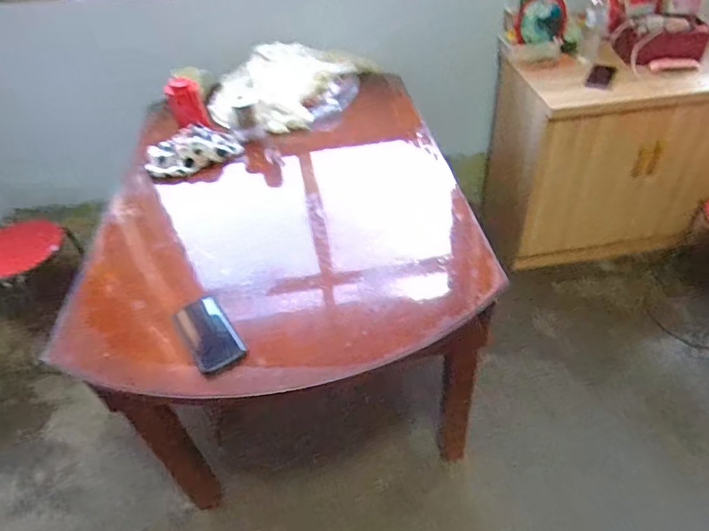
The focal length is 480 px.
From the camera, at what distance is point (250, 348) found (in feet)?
2.780

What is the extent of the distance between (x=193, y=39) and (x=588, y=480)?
2286 mm

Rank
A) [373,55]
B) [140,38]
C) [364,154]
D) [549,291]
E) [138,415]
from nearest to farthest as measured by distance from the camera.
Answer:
[138,415]
[364,154]
[549,291]
[373,55]
[140,38]

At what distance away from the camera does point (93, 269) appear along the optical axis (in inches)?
41.06

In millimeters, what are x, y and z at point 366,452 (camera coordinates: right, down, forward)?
(37, 542, 1402)

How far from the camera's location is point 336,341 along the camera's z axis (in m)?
0.855

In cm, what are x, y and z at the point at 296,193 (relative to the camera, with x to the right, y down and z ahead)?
(-22.4, -28.1, 191.3)

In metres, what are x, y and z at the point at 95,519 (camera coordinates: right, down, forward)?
(-0.713, 0.702, 1.388)

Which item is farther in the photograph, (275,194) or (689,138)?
(275,194)

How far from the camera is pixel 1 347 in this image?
6.249 ft

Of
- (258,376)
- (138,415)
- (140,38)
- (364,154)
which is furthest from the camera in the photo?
(140,38)

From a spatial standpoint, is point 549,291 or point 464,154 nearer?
point 549,291

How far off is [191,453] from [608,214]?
1.480 metres

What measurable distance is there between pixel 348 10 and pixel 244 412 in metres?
1.495

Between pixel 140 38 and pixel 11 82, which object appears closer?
pixel 11 82

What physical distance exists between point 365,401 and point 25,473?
985 millimetres

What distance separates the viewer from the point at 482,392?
147.5 centimetres

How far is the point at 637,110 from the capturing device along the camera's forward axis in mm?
1384

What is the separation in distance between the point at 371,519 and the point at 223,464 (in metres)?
0.449

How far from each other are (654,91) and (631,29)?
0.206 metres

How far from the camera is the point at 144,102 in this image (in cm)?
231.6

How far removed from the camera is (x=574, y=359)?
5.220ft

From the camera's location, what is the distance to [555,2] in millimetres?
1545
